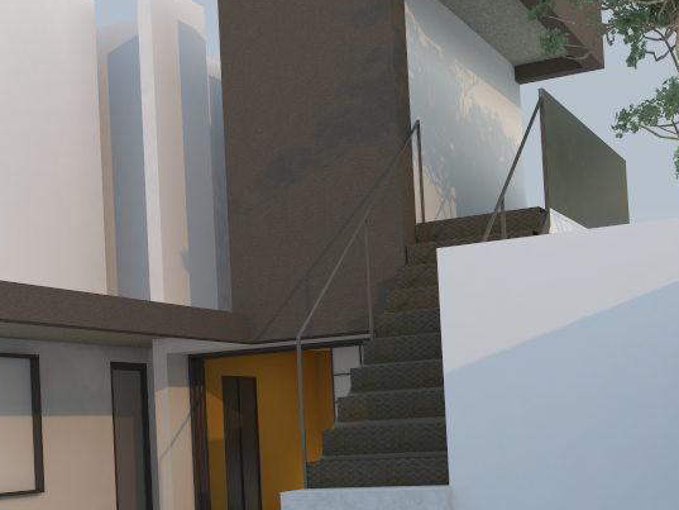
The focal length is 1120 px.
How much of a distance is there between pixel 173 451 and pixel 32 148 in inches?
126

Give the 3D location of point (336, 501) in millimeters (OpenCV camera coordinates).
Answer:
(-17, 1587, 7082)

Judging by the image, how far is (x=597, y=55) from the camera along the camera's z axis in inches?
492

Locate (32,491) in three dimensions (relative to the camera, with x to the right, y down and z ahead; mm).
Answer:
(-2811, 2153, 10059)

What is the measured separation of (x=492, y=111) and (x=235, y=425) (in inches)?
171

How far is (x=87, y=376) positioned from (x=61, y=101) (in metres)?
2.73

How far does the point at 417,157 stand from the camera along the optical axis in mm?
10135

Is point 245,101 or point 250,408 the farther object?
point 250,408

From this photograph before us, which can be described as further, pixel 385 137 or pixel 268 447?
pixel 268 447

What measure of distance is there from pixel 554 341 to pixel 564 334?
2.8 inches

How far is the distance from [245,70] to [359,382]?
360cm

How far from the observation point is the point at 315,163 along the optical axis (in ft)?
33.2

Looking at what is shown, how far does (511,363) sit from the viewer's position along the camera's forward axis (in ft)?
22.4

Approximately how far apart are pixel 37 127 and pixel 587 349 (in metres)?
6.44

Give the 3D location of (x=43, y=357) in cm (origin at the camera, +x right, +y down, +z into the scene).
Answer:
(-281, 97, 1061)

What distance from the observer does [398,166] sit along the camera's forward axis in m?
9.72

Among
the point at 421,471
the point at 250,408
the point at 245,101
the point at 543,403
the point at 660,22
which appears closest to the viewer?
the point at 543,403

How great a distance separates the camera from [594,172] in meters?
11.2

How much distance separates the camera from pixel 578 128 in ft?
35.2

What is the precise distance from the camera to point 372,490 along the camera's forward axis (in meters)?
6.98

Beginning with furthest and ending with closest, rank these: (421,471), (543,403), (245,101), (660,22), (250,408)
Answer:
(250,408) > (245,101) > (660,22) > (421,471) > (543,403)

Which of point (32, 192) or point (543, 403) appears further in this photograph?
point (32, 192)

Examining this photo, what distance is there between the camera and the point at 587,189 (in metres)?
10.8
